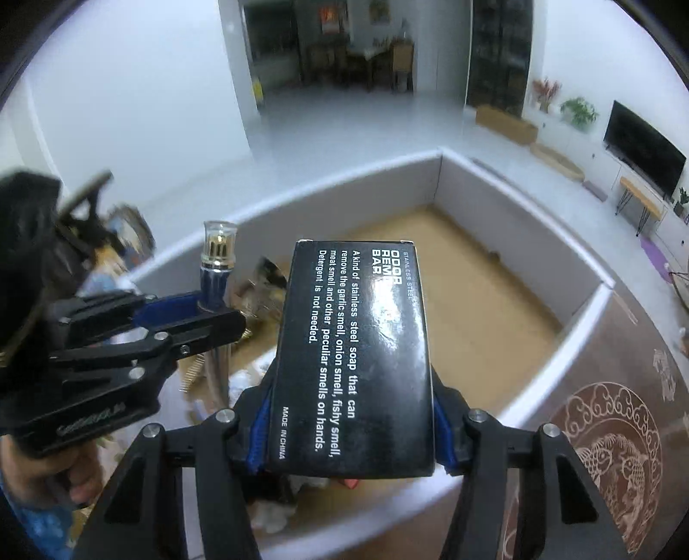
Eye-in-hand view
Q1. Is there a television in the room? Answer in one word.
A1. Yes

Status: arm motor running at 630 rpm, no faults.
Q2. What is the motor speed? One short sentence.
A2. The arm motor is running at 630 rpm.

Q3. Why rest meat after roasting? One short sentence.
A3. Resting lets the juices settle so less is lost when the meat is cut.

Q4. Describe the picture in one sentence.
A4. A gripper holds up a small printed box over a large open white-rimmed bin, with another gripper at the left and a bright living space behind.

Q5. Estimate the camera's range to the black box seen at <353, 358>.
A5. Depth: 10.0 centimetres.

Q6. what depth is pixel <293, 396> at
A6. Maybe 9.2 centimetres.

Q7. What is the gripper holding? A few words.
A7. A black soap bar box

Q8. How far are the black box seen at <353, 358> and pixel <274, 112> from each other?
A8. Somewhere around 354.6 centimetres.

